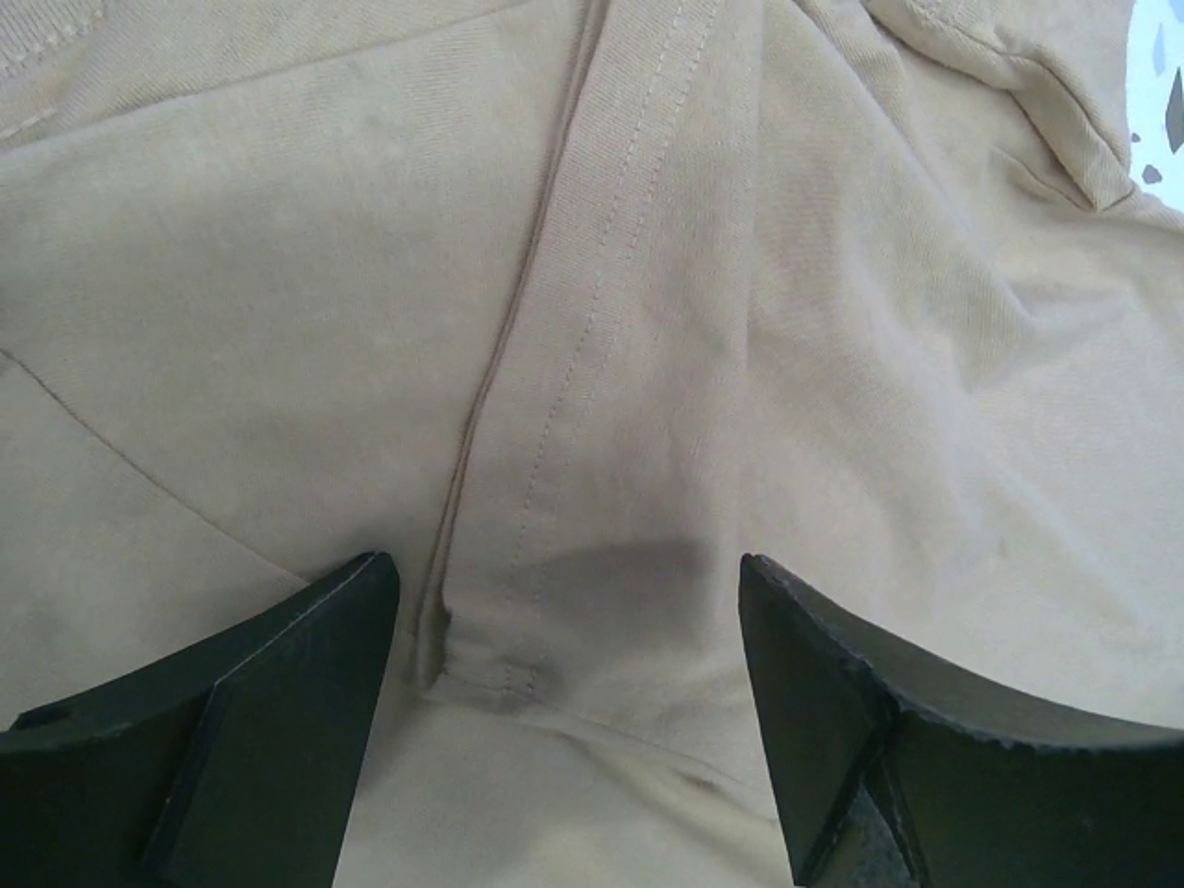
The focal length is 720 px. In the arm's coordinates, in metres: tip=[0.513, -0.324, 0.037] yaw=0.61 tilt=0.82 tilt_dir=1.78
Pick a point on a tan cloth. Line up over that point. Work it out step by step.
Tan cloth: pixel (611, 332)
Going straight down, the gripper lands at: (536, 549)
Offset right in the picture: about 0.018 m
Offset up in the picture: about 0.050 m
Picture right, in the arm's axes = (cos(yaw), sin(yaw)) = (cos(0.61), sin(0.61)) = (0.820, 0.573)
Picture up, in the arm's axes = (-sin(yaw), cos(yaw)) = (-0.573, 0.820)
Move = offset right * picture right + offset up * picture up = 0.018 * (0.820, 0.573) + 0.050 * (-0.573, 0.820) = (-0.014, 0.051) m
Target = tip + move = (0.513, -0.324) + (-0.014, 0.051) = (0.499, -0.273) m
Length of the move = sqrt((-0.014)^2 + 0.051^2) = 0.053 m
Lined up before the move (within 0.02 m)? 0.053 >= 0.02, so no
